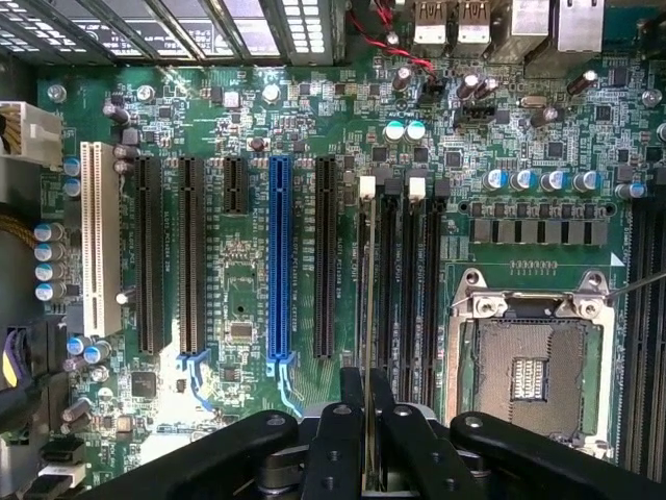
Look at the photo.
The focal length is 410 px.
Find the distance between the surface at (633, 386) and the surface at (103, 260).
Approx. 9.7 inches.

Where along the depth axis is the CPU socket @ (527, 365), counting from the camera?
Approx. 7.4 inches.

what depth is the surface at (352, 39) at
Approx. 7.1 inches.

